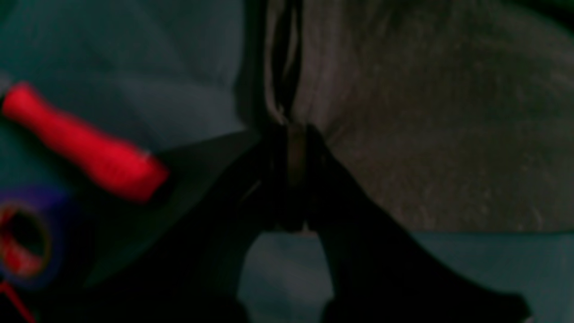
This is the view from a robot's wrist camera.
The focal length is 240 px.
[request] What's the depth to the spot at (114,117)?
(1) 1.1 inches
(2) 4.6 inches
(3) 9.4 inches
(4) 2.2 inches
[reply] 2
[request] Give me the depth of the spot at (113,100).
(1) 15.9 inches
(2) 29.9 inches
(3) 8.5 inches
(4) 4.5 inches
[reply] 4
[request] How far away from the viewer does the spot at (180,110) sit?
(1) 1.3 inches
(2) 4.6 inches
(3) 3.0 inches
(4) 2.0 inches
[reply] 2
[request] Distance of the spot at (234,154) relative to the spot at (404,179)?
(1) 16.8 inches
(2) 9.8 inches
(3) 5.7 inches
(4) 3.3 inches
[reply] 4
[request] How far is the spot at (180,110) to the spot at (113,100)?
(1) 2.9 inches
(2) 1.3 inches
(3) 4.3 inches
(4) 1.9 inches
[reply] 2
